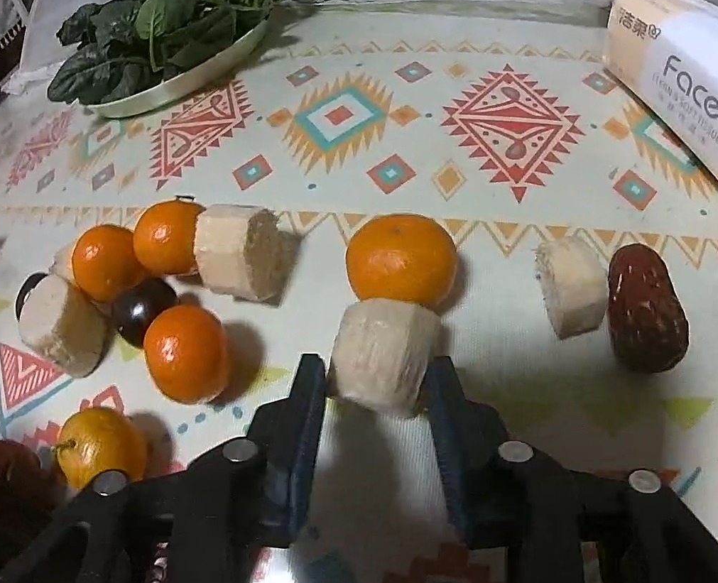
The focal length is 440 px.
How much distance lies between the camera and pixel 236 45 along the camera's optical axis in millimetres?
255

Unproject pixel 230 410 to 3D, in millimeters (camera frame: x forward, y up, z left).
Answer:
(147, -43, 46)

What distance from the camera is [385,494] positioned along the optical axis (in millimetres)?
124

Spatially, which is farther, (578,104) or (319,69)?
(319,69)

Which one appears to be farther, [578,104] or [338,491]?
[578,104]

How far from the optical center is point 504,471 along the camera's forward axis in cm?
7.7

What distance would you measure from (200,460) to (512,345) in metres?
0.11

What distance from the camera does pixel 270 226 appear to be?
0.16 meters

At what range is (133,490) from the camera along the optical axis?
0.238 ft

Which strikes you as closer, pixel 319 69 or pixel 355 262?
pixel 355 262

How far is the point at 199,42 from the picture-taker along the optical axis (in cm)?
23.1

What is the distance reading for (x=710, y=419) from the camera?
0.361ft

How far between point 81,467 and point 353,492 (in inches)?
3.53

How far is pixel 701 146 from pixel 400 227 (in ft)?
0.52

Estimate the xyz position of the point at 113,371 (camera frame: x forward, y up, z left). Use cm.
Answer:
(16.3, -3.6, 10.4)

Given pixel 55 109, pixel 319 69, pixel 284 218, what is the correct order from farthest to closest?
pixel 55 109 → pixel 319 69 → pixel 284 218

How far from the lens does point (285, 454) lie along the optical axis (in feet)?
0.27

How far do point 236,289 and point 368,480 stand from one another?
0.08m

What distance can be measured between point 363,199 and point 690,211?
0.15 meters

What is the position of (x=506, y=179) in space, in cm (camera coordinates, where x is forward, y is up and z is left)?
(18.0, 4.9, -6.5)

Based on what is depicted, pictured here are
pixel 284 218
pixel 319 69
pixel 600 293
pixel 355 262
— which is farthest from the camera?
pixel 319 69

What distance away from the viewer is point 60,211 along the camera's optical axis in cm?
22.9

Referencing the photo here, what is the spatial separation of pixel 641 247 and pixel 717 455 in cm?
8.0
